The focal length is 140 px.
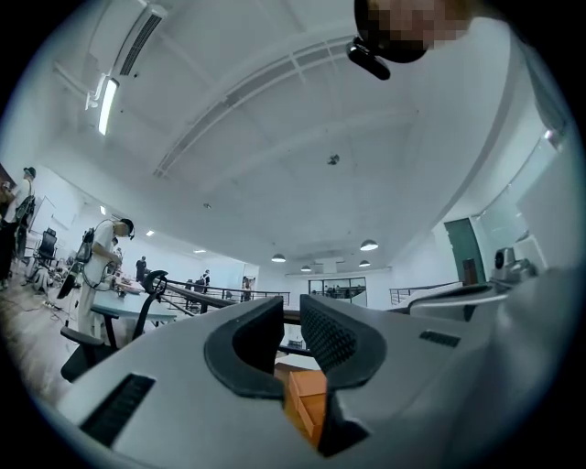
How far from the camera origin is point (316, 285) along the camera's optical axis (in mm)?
7355

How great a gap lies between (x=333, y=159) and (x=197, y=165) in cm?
270.5

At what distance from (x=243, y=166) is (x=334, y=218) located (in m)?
3.01

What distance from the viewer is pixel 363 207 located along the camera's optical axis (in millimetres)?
3644

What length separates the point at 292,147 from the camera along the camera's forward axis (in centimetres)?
221.0

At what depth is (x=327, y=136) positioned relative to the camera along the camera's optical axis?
77.35 inches

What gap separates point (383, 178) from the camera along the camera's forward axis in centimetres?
264.0

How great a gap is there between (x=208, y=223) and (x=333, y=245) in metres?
4.99

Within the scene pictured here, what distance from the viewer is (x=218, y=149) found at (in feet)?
7.09

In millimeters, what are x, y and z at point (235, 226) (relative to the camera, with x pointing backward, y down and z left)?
(-4450, -184, 1875)

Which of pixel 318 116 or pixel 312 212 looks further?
pixel 312 212

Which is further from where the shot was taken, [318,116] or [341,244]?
[341,244]

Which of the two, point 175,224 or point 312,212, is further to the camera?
point 312,212

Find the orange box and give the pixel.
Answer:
(307, 403)

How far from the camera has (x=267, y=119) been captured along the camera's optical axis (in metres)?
1.74

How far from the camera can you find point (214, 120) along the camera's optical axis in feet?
4.98

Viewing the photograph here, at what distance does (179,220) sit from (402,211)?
20.570 ft

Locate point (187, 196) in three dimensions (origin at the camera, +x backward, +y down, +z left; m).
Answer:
(-3.043, -0.936, 2.725)
